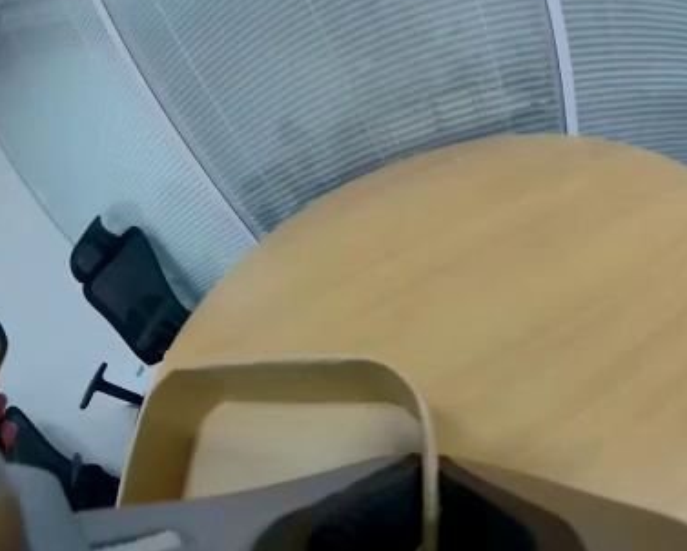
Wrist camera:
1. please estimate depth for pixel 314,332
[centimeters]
33.1 cm
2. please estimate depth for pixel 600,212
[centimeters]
22.5 cm
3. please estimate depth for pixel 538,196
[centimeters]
30.6 cm
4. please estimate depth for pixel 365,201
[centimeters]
59.9 cm
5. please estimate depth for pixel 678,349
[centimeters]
9.2 cm
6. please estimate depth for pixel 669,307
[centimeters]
11.3 cm
